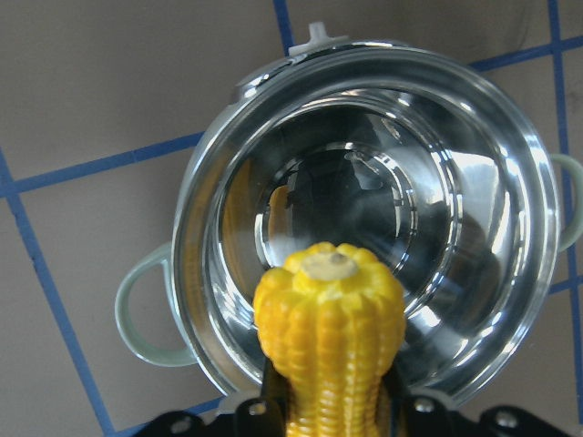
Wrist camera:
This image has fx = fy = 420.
the surface at (x=127, y=85) depth value: 32.4 centimetres
the surface at (x=143, y=377) camera range: 37.7 centimetres
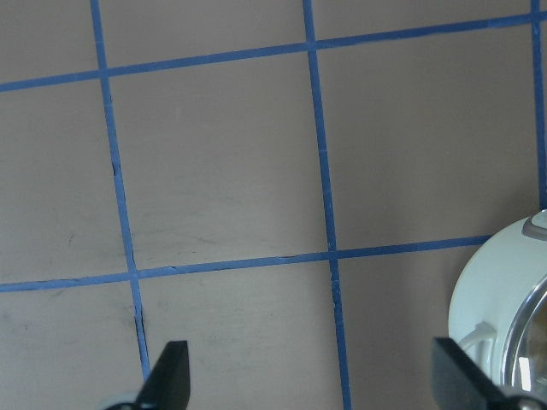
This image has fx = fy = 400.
the surface at (x=128, y=313) depth value: 47.6 centimetres
the surface at (x=524, y=213) camera range: 44.1 centimetres
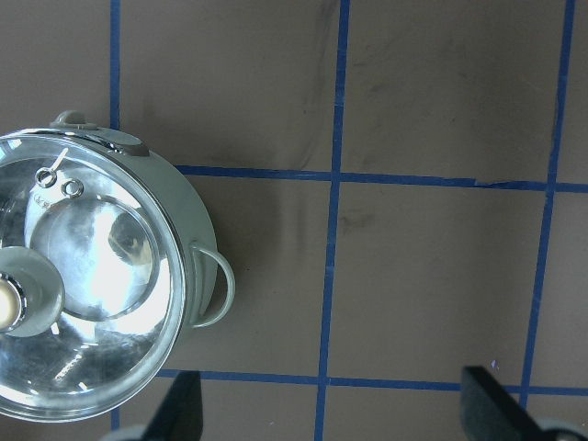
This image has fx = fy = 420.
the surface at (x=508, y=81) depth value: 44.8 centimetres
the surface at (x=159, y=130) camera range: 45.9 centimetres
